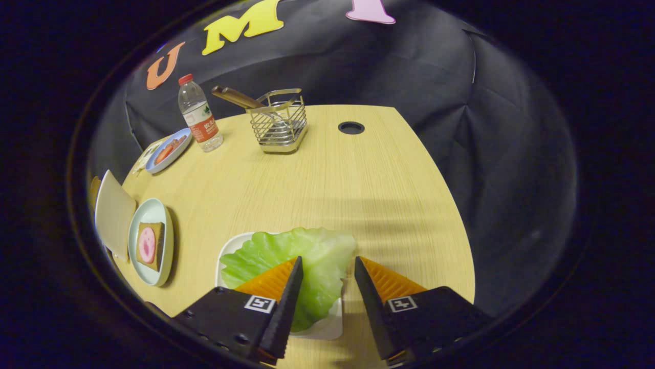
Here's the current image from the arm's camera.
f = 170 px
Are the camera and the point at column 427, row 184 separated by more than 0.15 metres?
Yes
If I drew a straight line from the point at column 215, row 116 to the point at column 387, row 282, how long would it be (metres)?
0.815 metres
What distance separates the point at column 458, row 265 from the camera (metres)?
0.142 metres
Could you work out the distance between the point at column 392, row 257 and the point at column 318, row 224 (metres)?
0.098 metres
